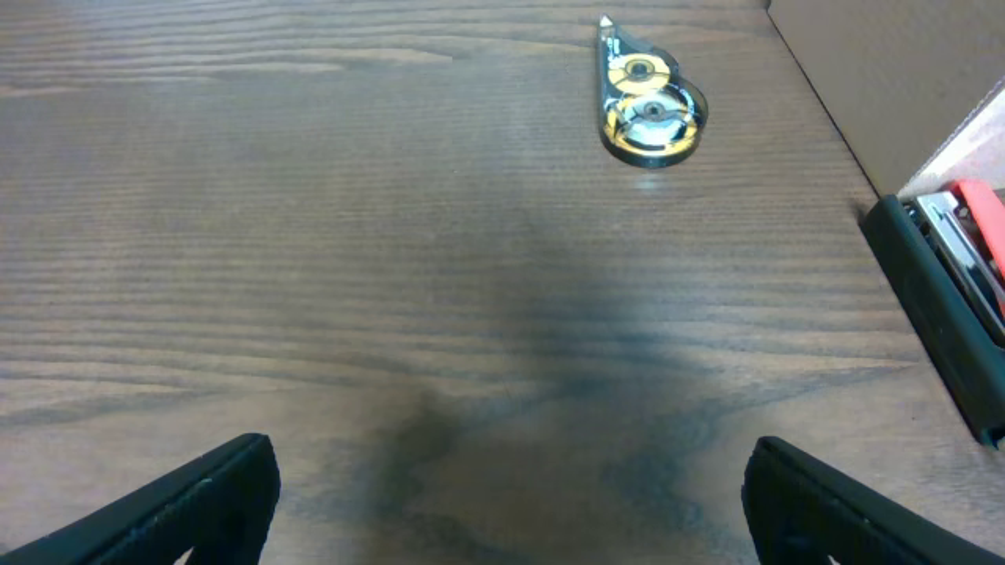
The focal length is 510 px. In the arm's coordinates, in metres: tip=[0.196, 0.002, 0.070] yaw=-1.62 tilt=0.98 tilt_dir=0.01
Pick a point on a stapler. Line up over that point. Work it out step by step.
Stapler: at (933, 234)
Where the gripper would land: (523, 509)
Gap right in the picture ≈ 0.149 m
Gap up in the picture ≈ 0.088 m
Picture right, in the arm's axes = (cos(yaw), sin(yaw)) = (cos(-1.62), sin(-1.62)) = (-0.049, -0.999)
Picture up, in the arm's axes = (-sin(yaw), cos(yaw)) = (0.999, -0.049)
Move = gap right × picture right + gap up × picture up = 0.149 × (-0.049, -0.999) + 0.088 × (0.999, -0.049) = (0.081, -0.153) m
Goal = tip + move = (0.196, 0.002) + (0.081, -0.153) = (0.277, -0.151) m
Length of the move = √(0.081² + (-0.153)²) = 0.173 m
Lined up to begin with (within 0.02 m)? 0.173 ≥ 0.02, so no
